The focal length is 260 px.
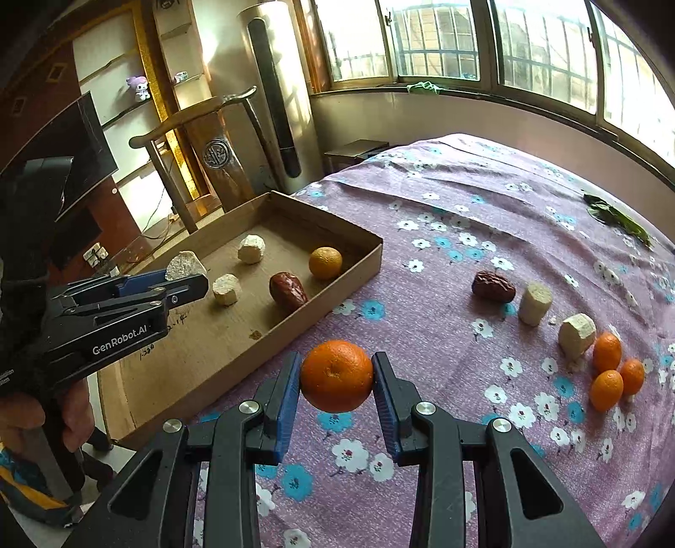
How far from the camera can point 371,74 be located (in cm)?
138.2

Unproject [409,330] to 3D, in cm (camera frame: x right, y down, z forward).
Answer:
(6.4, 3.3, 21.1)

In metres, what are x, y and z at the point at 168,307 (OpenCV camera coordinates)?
(-0.107, 0.010, 0.143)

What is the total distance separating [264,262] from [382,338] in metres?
0.162

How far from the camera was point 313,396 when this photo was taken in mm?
104

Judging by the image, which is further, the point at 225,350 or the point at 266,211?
the point at 266,211

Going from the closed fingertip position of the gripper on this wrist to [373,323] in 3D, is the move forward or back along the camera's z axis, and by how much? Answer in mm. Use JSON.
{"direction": "forward", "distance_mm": 92}

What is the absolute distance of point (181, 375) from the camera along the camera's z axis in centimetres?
19.8

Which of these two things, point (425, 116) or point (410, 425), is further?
point (425, 116)

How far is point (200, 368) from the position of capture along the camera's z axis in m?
0.203

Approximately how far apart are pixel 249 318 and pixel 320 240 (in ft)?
0.408

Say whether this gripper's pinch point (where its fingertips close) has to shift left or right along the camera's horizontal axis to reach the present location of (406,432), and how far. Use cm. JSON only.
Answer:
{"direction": "right", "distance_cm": 2.0}

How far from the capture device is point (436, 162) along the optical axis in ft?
1.489

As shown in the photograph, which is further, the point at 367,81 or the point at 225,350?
the point at 367,81

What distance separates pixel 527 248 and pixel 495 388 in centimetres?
18.1

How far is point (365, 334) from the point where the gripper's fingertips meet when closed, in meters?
0.090

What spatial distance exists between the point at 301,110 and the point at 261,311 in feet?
6.081

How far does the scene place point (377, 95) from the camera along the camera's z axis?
1.278 meters

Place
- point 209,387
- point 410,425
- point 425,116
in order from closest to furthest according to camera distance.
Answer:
point 410,425 < point 209,387 < point 425,116

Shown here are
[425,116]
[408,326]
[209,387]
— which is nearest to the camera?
[209,387]

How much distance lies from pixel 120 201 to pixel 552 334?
2.229m

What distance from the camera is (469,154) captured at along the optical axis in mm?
477

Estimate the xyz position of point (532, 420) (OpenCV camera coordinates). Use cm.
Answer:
(14.6, 9.5, 13.1)

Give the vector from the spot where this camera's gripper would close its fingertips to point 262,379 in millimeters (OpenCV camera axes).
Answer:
(-60, 37, 71)

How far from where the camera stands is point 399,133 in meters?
1.374

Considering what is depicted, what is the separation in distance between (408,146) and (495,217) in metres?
0.307

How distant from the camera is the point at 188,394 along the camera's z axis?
0.506 feet
